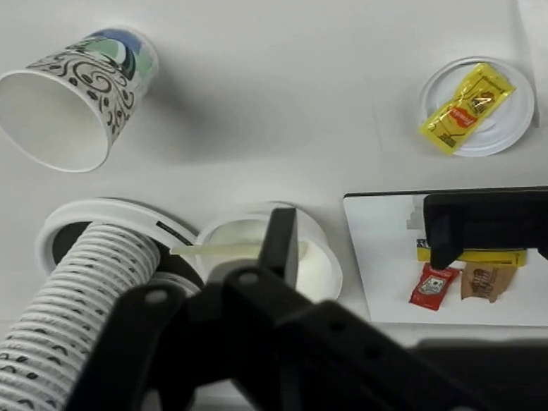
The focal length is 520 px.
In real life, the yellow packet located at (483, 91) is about 78 millimetres long.
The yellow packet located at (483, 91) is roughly 32 millimetres across.
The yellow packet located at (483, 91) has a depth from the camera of 421 millimetres.
